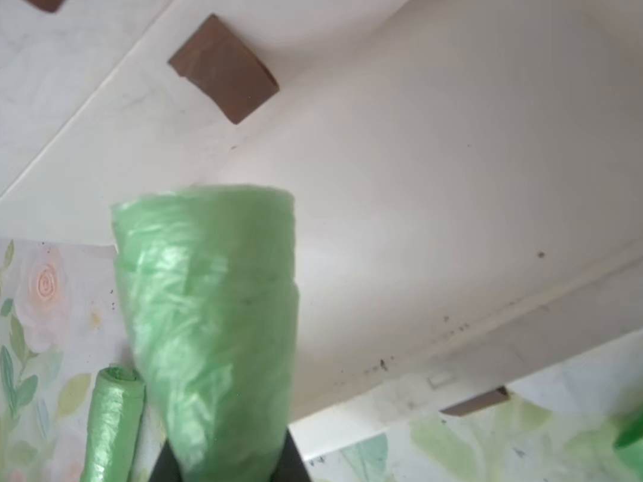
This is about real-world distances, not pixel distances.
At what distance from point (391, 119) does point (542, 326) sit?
125 mm

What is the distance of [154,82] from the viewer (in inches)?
4.76

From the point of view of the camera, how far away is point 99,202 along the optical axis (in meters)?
0.17

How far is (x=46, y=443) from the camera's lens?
1.077ft

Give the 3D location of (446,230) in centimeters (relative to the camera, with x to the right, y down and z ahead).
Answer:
(5.9, -0.6, 21.9)

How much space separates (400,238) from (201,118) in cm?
12.3

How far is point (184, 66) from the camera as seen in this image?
0.12 meters

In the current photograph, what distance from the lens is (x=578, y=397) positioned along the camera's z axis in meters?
0.20

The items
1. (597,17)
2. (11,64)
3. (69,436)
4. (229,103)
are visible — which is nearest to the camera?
(11,64)

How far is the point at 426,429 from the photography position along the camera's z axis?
219mm

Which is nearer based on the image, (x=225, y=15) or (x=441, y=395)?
(x=225, y=15)

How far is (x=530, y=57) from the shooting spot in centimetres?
20.8

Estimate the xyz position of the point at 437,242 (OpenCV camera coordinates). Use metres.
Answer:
(0.055, 0.000, 0.221)

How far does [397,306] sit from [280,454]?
0.493ft

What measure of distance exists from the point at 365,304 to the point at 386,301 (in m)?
0.01

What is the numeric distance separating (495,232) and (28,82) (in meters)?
0.20

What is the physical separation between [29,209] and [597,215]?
0.778 feet

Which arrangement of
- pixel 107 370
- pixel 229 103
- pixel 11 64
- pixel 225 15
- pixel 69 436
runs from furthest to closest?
1. pixel 69 436
2. pixel 107 370
3. pixel 229 103
4. pixel 225 15
5. pixel 11 64

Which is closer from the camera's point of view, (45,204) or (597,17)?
(45,204)

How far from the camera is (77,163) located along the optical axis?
0.14 metres

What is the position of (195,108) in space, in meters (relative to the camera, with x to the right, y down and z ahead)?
(-0.048, -0.047, 0.144)

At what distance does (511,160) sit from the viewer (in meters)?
0.21

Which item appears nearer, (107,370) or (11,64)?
(11,64)
